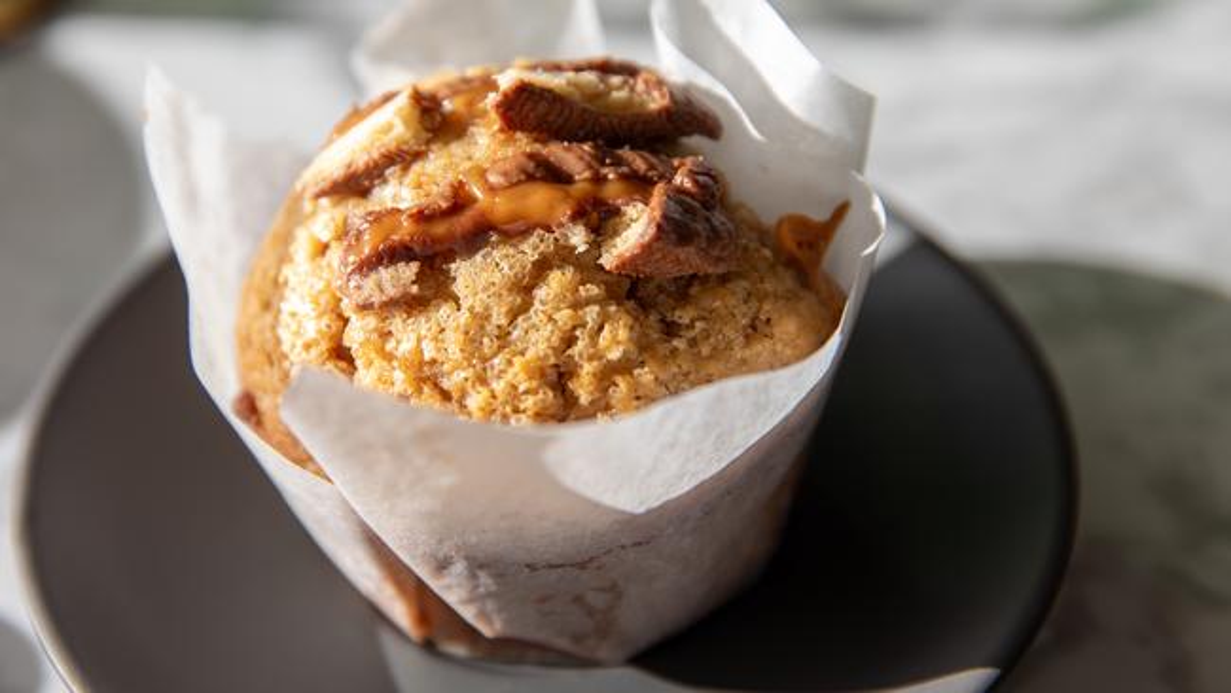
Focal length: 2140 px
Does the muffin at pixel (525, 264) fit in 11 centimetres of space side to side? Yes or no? Yes
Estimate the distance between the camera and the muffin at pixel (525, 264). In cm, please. 26.1 centimetres
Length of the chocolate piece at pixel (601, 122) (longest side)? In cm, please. 2.9 centimetres
